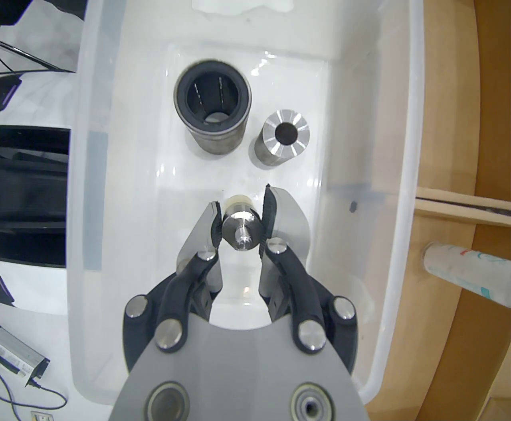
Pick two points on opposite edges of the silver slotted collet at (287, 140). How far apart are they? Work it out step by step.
Physical size: about 3.8 cm
Edges: (262, 128), (304, 149)
Size in pixels = sqrt((304 - 262)^2 + (149 - 128)^2) = 47 px
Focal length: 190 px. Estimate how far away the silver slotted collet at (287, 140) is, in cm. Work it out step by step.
Depth = focal length * physical size / size in pixels = 190 * 3.8 / 47 = 15.4 cm
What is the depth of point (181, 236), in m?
0.20
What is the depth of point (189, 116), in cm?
12.4
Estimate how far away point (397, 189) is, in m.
0.12
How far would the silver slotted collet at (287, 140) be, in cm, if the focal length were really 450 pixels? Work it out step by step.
Depth = focal length * physical size / size in pixels = 450 * 3.8 / 47 = 36.4 cm
